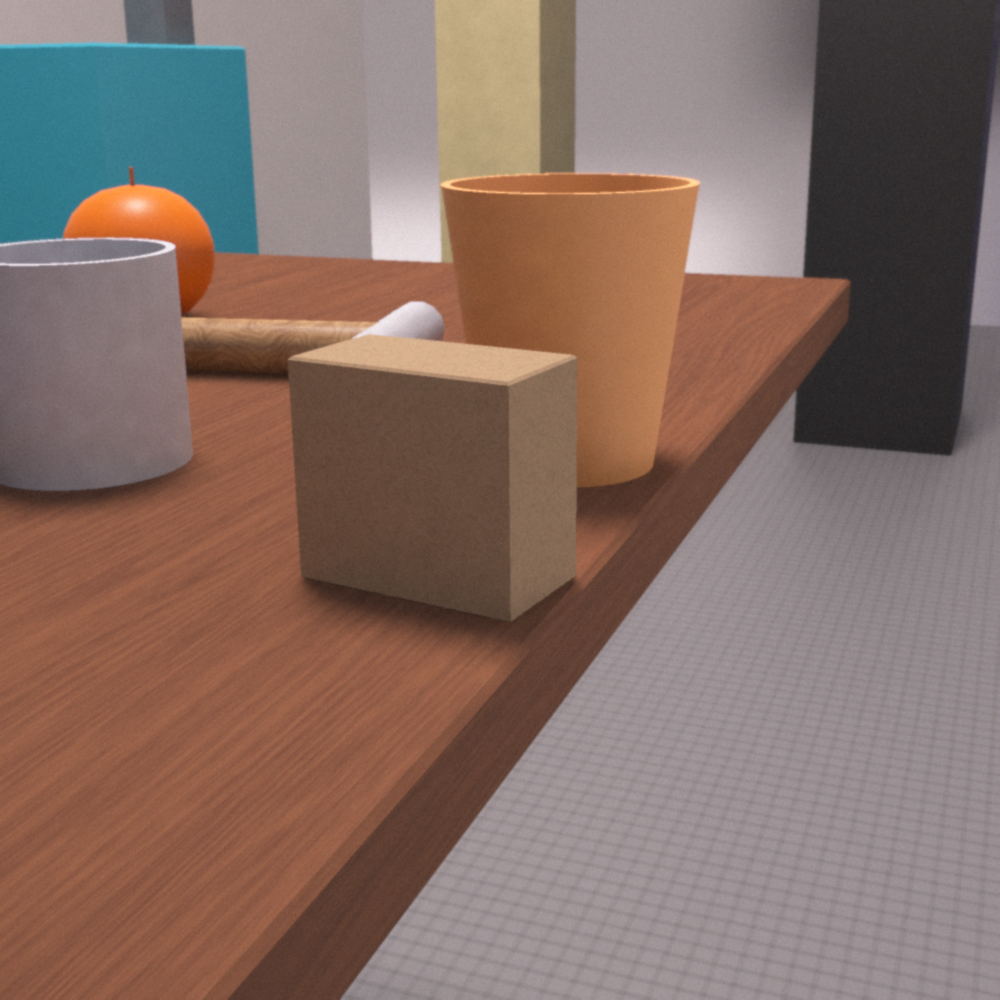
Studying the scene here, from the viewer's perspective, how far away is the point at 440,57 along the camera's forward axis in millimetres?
2722

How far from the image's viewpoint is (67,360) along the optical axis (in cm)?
43.5

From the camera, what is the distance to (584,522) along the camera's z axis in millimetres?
411

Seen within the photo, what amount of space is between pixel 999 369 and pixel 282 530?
3.878m

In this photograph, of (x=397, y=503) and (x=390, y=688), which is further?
(x=397, y=503)

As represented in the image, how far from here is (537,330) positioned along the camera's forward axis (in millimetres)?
424

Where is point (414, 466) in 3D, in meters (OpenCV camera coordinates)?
(-0.022, -0.009, 0.337)

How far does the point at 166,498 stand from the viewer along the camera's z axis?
0.439 metres

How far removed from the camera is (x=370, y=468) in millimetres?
344

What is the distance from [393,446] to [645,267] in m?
0.125

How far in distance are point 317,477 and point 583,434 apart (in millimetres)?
114

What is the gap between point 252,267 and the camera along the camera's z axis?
96.5 centimetres

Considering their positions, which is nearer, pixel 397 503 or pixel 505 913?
pixel 397 503

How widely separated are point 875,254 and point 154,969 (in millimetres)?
2993

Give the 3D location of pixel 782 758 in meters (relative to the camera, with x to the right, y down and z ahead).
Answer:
(0.370, 0.339, 1.728)

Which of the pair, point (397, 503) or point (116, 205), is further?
point (116, 205)

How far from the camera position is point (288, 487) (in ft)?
1.473

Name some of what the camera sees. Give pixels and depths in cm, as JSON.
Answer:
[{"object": "box", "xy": [436, 471], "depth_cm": 33.4}]
